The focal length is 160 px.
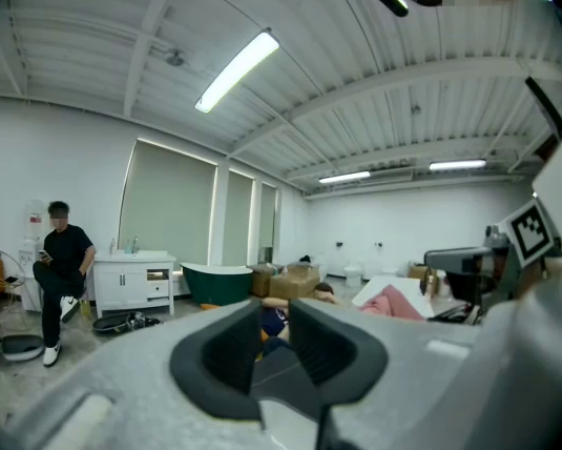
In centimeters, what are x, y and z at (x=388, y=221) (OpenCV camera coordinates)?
(276.5, -8.7, 370.6)

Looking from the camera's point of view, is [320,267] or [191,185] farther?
[320,267]

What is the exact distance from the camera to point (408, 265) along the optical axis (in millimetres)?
3295

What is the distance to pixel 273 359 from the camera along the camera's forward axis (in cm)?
41.5

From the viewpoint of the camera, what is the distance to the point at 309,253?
16.287 ft

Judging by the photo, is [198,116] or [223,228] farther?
[223,228]

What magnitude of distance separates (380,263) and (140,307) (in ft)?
15.868

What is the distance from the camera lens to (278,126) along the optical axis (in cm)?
198.9

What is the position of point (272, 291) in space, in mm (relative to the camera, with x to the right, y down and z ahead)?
(-130, 1108, 2514)

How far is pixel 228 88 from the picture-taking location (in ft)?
3.882

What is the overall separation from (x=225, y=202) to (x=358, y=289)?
11.359 ft

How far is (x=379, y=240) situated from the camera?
3794mm

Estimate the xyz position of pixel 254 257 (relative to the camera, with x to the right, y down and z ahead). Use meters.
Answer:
(-0.571, 0.708, 3.414)

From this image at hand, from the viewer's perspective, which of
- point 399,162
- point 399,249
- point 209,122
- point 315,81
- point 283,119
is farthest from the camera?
point 399,249

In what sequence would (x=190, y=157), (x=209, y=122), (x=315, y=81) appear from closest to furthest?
(x=315, y=81) < (x=209, y=122) < (x=190, y=157)

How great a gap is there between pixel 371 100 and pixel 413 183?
8.495 ft

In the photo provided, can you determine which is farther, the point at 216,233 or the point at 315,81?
the point at 216,233

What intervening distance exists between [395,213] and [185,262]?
4.773 meters

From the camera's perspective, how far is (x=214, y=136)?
7.924 ft

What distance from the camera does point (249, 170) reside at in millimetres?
3403

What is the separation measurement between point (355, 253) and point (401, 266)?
1240 mm

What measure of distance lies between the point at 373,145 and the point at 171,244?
387.6 centimetres

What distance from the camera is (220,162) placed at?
2.815 m
